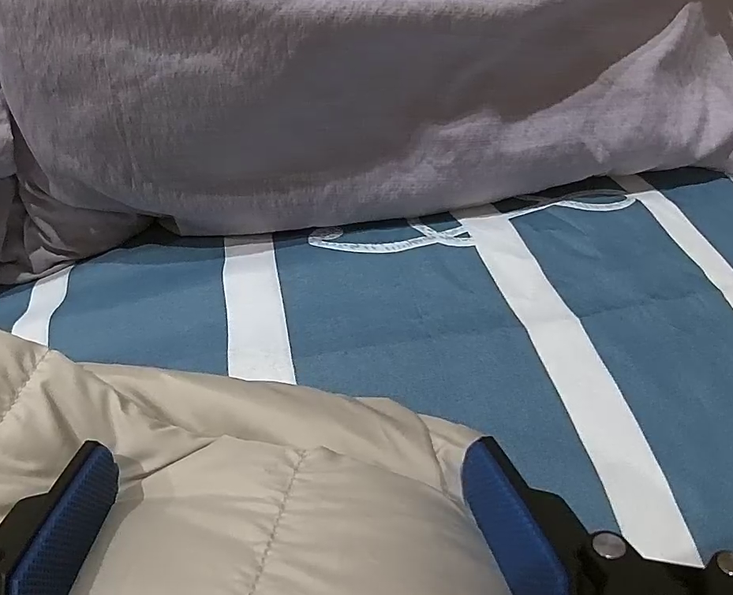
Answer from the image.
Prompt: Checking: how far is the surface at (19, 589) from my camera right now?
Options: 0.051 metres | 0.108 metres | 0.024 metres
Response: 0.051 metres

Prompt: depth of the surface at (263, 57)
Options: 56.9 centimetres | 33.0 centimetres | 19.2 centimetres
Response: 19.2 centimetres

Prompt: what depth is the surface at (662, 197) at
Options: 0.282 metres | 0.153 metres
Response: 0.282 metres

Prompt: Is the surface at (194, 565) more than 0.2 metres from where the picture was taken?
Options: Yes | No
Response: No

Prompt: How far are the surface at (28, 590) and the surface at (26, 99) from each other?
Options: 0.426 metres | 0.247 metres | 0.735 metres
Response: 0.247 metres

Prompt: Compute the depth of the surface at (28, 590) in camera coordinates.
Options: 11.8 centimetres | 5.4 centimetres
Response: 5.4 centimetres

